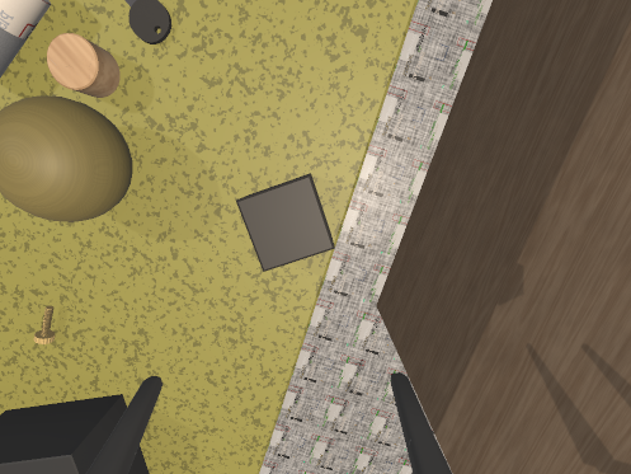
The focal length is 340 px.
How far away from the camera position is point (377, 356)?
1.252m

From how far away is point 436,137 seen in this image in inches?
43.31

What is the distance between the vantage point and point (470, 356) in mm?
592

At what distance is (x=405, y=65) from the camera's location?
1.057 metres

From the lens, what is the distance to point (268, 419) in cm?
25.5

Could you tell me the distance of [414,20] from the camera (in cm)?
103.4

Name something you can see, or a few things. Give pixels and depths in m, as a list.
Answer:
- block (286, 223): 0.181 m
- bolt (46, 328): 0.230 m
- ball (57, 159): 0.155 m
- cylinder (83, 65): 0.183 m
- key (140, 10): 0.196 m

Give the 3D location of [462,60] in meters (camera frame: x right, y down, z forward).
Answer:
(0.448, -0.536, 1.056)

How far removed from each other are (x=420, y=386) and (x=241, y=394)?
0.590 meters

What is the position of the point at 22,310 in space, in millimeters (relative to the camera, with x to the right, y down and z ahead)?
(-214, 54, 236)

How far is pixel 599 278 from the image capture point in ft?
1.323

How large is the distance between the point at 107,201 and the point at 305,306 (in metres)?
0.139

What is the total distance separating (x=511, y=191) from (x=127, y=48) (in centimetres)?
63.9

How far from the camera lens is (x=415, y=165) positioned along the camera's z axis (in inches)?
43.96
